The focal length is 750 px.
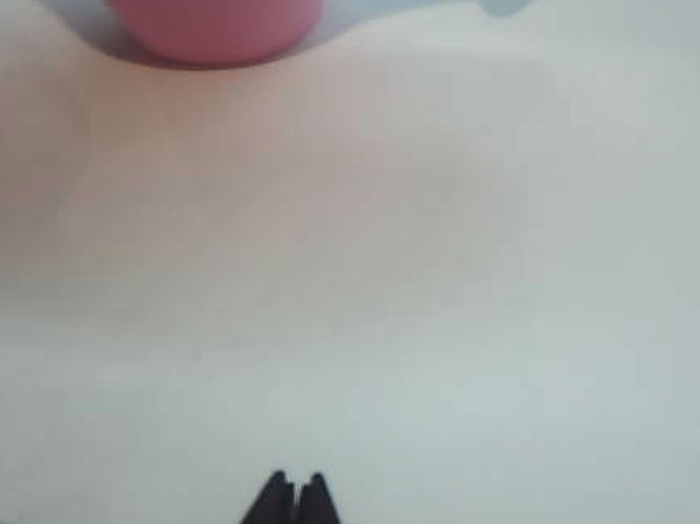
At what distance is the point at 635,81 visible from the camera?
0.259m

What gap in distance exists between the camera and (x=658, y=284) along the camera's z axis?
0.671ft

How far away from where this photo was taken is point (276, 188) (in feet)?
0.822

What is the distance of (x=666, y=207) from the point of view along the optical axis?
22.1 cm

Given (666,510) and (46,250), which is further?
(46,250)

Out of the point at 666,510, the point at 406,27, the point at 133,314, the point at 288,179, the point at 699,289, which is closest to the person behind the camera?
the point at 666,510

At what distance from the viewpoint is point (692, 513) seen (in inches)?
6.53

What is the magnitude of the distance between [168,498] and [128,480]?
0.040 feet

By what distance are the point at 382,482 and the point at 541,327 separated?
0.059 meters

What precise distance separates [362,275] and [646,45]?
0.144 meters

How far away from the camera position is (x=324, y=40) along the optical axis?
303mm

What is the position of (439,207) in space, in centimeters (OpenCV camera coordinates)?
(2.8, -1.7, 23.4)

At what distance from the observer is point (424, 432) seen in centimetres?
18.7

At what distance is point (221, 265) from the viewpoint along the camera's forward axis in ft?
0.763

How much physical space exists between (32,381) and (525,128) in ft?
0.565

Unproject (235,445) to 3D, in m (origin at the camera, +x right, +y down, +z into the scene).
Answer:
(-0.029, 0.046, 0.193)

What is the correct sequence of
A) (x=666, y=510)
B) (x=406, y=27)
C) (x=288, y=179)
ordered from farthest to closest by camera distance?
1. (x=406, y=27)
2. (x=288, y=179)
3. (x=666, y=510)

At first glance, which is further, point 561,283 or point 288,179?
point 288,179

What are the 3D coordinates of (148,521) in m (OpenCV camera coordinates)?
(-0.048, 0.061, 0.184)

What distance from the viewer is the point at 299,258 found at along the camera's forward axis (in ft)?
0.752

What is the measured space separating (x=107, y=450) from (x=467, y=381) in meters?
0.094

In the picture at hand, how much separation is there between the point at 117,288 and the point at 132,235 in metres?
0.021

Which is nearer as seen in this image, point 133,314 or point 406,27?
point 133,314
